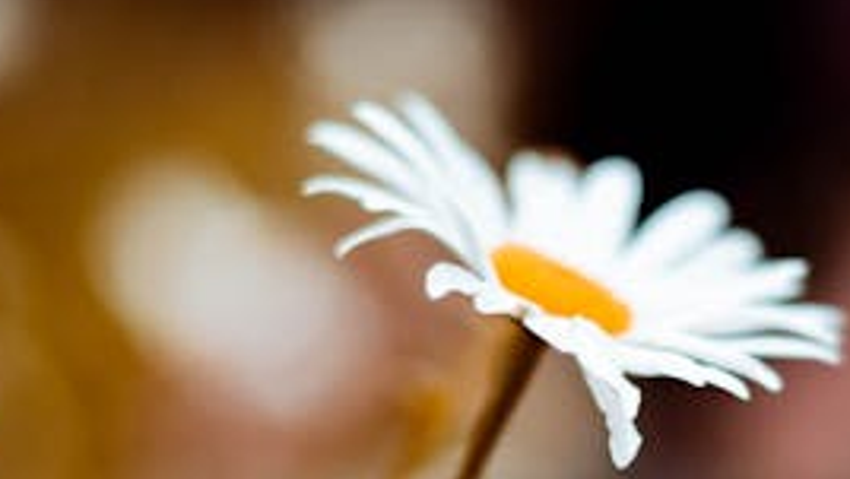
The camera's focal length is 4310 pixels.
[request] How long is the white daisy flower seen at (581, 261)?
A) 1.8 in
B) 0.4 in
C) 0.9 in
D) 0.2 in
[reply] A) 1.8 in
